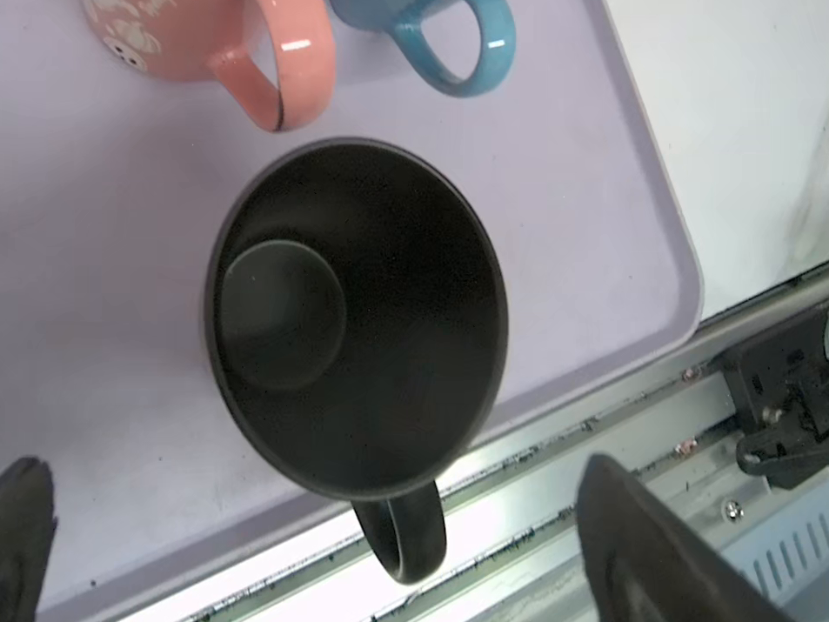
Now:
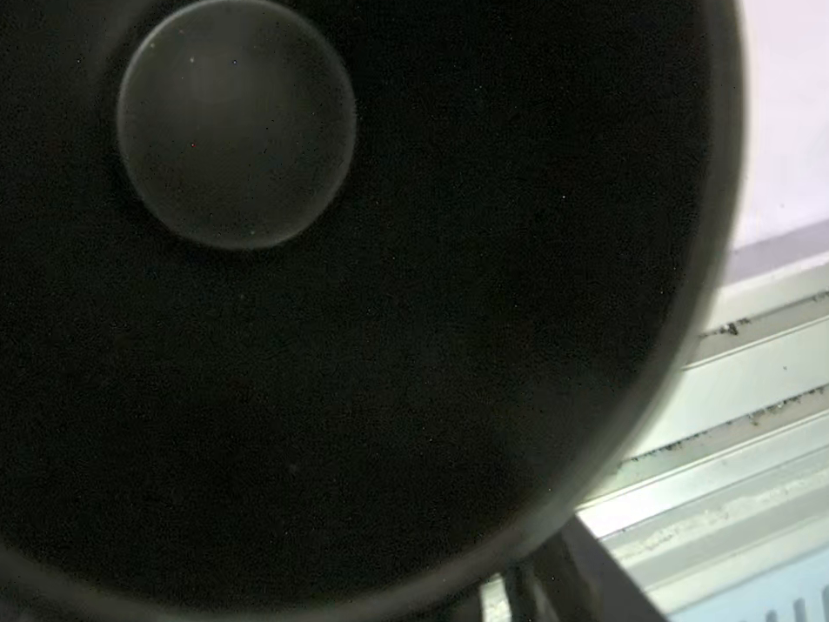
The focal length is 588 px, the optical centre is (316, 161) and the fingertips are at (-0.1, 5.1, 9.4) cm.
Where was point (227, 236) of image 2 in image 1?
[280, 382]
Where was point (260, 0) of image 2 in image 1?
[290, 244]
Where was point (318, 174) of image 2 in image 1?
[327, 341]
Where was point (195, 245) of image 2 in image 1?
[267, 389]
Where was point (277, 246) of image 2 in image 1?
[305, 386]
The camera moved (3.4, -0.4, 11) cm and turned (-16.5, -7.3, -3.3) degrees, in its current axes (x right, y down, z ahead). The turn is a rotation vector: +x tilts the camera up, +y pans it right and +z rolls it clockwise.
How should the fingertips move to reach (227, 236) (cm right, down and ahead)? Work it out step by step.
Match in image 1: (280, 382)
Lens distortion: small
With the camera's turn undone = (280, 382) rotated by (16.5, 7.3, 3.3) degrees = (348, 203)
Disparity in x = 348 − 227 = 121 px
Pixels from centre = 348 − 316 = 32 px
Depth = (focal length × move right − pixels from centre × move ahead) ÷ disparity = (588 × 3.4 − 32 × 11) ÷ 121 = (1999.2 − 352) ÷ 121 = 1647.2 ÷ 121 = 13.6 cm
Right of the camera = (x − centre x) × depth ÷ focal length = (227 − 316) × 13.6 ÷ 588 = -2.1 cm
Down from the camera = (y − centre y) × depth ÷ focal length = (236 − 161) × 13.6 ÷ 588 = 1.7 cm
From the fingertips = (right, down, depth) − fingertips = (-2.1, 1.7, 13.6) − (-0.1, 5.1, 9.4) = (-2.0, -3.4, 4.2) cm
Between the fingers? no
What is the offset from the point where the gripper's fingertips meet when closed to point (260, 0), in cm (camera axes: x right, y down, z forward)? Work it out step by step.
Match in image 1: (290, 244)
Lens distortion: small
With the camera's turn undone = (290, 244) rotated by (16.5, 7.3, 3.3) degrees = (366, 74)
Disparity in x = 366 − 260 = 106 px
Pixels from centre = 366 − 316 = 50 px
Depth = (focal length × move right − pixels from centre × move ahead) ÷ disparity = (588 × 3.4 − 50 × 11) ÷ 106 = (1999.2 − 550) ÷ 106 = 1449.2 ÷ 106 = 13.7 cm
Right of the camera ≈ -1.3 cm
Down from the camera ≈ -3.5 cm
From the fingertips = (right, down, depth) − fingertips = (-1.3, -3.5, 13.7) − (-0.1, 5.1, 9.4) = (-1.2, -8.6, 4.3) cm
Between the fingers? no
